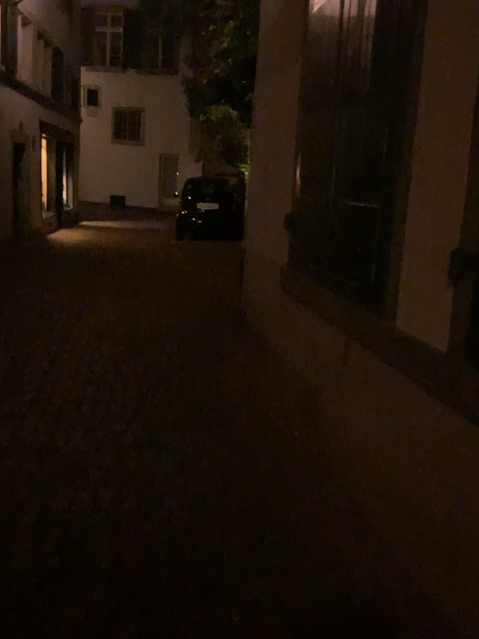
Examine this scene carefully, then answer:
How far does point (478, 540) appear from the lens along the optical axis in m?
1.94

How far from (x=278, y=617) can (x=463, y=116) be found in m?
1.81

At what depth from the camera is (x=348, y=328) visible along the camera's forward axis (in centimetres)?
299

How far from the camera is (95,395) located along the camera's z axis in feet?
13.9

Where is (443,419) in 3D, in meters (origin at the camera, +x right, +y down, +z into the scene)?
(0.70, 0.34, 2.16)

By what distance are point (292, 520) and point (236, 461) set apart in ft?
2.04

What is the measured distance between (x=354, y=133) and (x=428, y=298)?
966 mm

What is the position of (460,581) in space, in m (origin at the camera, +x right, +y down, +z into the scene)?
(0.71, 0.84, 2.05)

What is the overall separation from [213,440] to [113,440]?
56 centimetres

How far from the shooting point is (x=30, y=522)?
2.67 metres

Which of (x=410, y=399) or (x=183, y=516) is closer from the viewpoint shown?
(x=410, y=399)

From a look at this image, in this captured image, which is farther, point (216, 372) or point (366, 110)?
point (216, 372)

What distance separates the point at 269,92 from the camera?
4151 millimetres

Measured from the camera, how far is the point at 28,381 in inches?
173

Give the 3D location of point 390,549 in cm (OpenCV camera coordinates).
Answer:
(60, 92, 255)

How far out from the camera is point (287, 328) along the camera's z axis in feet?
13.4

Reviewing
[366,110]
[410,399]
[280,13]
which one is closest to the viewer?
[410,399]

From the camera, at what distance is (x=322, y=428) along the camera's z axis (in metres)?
3.50

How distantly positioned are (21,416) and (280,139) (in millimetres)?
2408

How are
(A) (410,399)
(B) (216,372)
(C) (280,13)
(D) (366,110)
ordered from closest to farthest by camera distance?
(A) (410,399) → (D) (366,110) → (C) (280,13) → (B) (216,372)

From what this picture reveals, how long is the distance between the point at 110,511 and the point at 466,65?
2264 millimetres

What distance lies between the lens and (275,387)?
14.6 ft

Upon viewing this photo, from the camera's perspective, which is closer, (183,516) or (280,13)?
(183,516)
